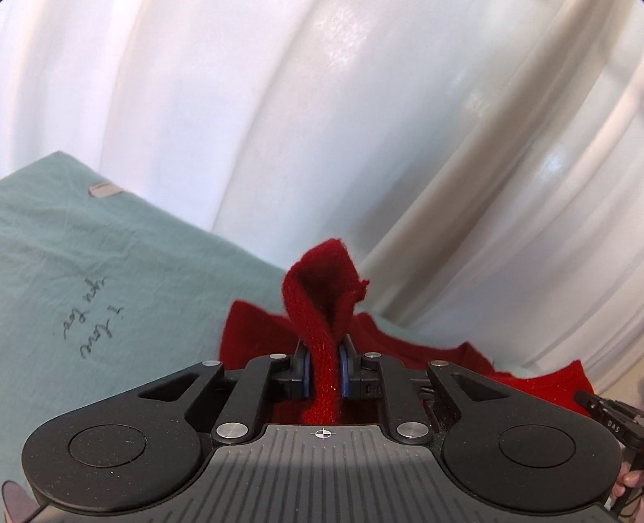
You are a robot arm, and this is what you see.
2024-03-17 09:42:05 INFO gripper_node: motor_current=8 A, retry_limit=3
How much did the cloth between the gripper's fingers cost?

Can't tell from the photo.

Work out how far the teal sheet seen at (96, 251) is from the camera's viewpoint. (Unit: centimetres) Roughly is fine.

24 cm

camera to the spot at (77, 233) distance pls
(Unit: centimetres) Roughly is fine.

24 cm

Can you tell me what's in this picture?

A dark gripper pinches a piece of red cloth in front of a pale blue-green fabric with handwriting on it and a sheer white curtain.

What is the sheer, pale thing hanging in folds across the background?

It looks like a white curtain.

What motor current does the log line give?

The log line gives a motor current of 8 A.

